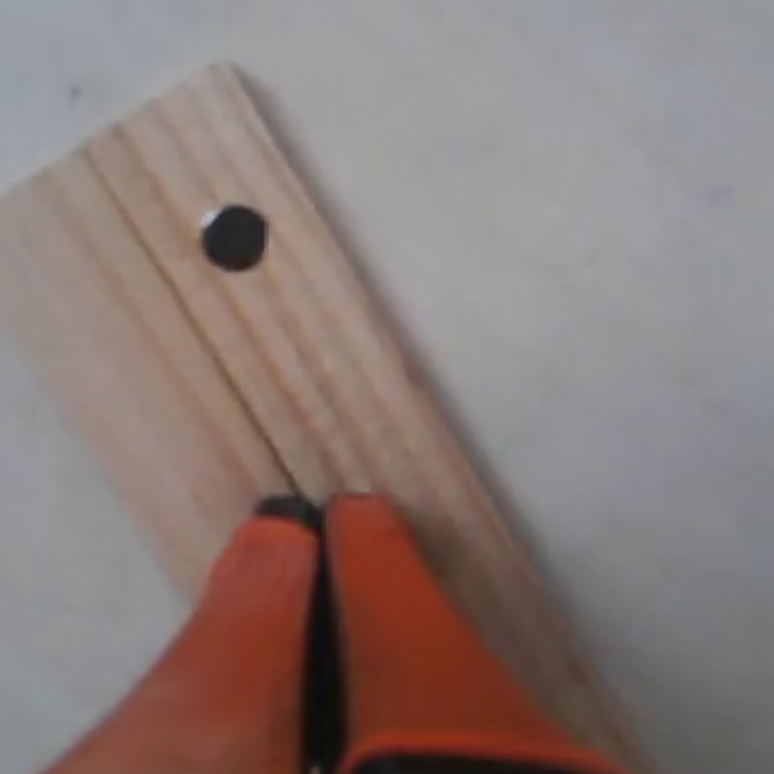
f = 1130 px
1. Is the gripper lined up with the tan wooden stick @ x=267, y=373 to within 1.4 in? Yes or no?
yes
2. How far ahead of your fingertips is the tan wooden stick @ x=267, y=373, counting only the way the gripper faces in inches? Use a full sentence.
For the fingertips to be even with the tan wooden stick @ x=267, y=373, the arm must advance 0.6 in.
